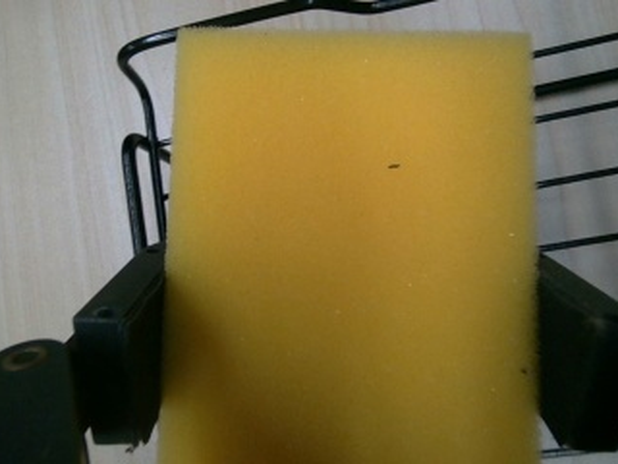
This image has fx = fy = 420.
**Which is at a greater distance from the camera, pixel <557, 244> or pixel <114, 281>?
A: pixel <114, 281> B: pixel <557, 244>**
B

